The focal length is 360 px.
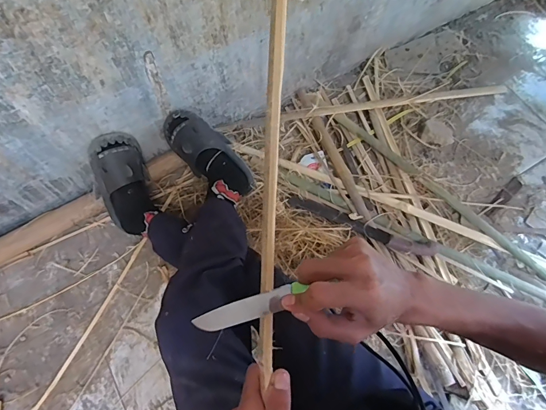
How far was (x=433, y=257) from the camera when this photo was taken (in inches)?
39.98

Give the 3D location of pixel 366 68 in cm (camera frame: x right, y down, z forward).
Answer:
(33.3, -48.8, 127.4)

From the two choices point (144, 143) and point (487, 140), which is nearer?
point (144, 143)

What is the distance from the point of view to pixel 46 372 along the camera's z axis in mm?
910

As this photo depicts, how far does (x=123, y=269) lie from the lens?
1001 mm

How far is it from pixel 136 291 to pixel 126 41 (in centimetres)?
62.7

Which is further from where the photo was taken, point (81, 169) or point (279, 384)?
point (81, 169)

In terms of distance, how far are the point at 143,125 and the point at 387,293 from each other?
84.0 centimetres

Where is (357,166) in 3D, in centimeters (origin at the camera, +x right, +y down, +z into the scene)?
(26.7, -12.2, 112.4)

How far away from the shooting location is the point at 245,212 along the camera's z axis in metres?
1.031

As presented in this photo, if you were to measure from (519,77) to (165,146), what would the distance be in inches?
51.04

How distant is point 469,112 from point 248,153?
0.794 m

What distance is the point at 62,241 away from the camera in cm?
103.7

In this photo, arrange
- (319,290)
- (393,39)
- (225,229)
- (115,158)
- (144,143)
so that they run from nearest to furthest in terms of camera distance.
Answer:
1. (319,290)
2. (225,229)
3. (115,158)
4. (144,143)
5. (393,39)

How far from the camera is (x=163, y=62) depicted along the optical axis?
81.9 centimetres

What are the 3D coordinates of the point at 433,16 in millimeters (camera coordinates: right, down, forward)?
(588, -693, 1303)

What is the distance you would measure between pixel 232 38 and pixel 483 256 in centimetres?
92.6

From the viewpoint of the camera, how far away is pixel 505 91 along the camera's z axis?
4.227 ft

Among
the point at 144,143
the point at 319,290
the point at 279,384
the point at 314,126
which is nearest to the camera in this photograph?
the point at 319,290

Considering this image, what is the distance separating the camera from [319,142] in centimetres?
114.3

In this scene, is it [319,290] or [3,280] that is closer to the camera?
[319,290]

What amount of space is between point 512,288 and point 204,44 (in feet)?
3.367

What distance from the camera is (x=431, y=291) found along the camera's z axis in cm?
37.8
